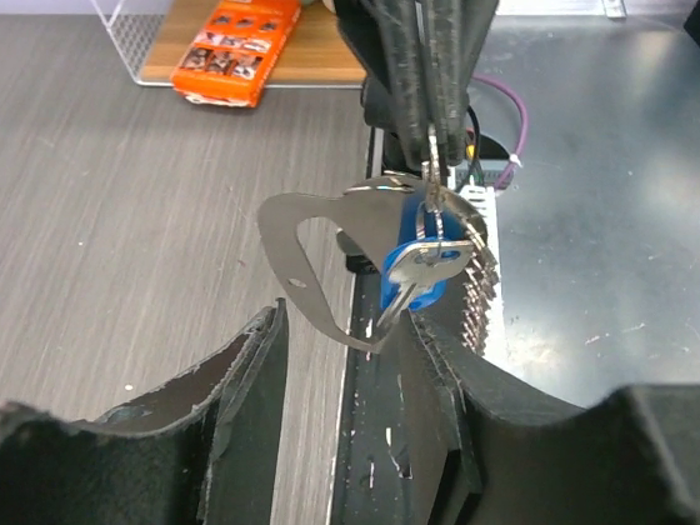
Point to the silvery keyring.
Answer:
(283, 249)

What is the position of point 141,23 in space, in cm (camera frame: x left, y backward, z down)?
(26.3, -61.6, -30.2)

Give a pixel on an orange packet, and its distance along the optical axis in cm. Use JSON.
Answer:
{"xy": [234, 29], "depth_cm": 60.0}

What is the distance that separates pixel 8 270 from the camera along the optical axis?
50.1 centimetres

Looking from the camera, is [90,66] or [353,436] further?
[90,66]

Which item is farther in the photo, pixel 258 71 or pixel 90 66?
pixel 90 66

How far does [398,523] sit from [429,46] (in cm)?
35.6

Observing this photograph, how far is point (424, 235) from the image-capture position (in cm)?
13.1

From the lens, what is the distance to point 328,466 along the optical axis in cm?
39.2

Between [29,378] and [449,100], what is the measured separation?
47.8 cm

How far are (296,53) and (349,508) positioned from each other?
0.506 m

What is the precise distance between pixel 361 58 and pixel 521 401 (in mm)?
120

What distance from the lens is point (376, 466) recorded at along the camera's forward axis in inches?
15.31

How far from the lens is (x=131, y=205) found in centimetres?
52.9

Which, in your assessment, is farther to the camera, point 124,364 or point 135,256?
point 135,256

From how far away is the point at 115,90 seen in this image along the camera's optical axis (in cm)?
61.8

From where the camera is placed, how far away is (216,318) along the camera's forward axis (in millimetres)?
460

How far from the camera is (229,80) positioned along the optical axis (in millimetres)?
558

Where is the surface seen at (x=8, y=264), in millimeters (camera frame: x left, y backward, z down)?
(352, -505, 2)
